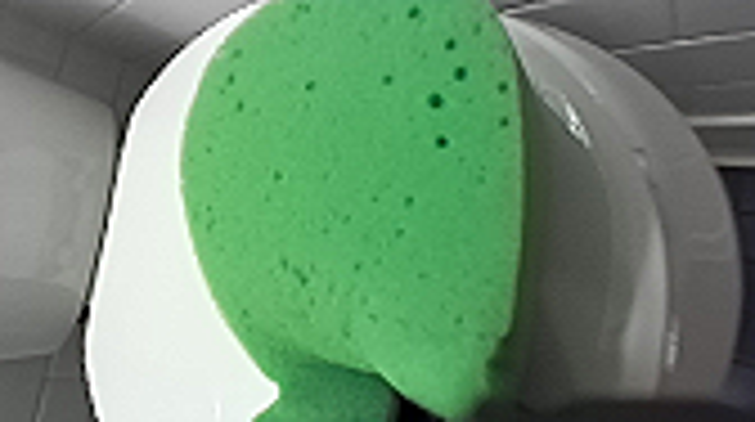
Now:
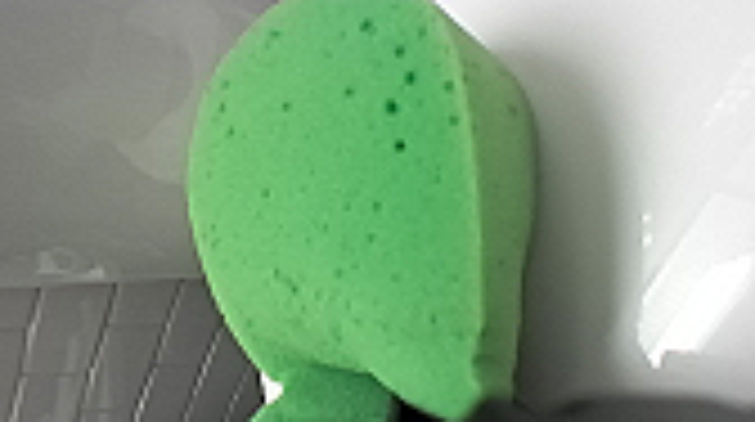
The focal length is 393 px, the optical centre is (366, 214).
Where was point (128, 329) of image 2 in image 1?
out of view
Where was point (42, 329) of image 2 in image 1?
out of view
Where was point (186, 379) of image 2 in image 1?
out of view
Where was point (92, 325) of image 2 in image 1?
out of view
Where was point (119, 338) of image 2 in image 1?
out of view
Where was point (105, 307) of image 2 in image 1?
out of view
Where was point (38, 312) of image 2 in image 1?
out of view
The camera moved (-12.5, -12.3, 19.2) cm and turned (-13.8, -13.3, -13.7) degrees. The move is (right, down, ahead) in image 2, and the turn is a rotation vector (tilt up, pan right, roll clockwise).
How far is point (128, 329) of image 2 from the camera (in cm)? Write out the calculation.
Same point in image 1: out of view, so can't triangulate
Estimated depth ≈ 56.4 cm
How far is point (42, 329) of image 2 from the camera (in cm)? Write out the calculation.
Same point in image 1: out of view, so can't triangulate
Estimated depth ≈ 50.6 cm
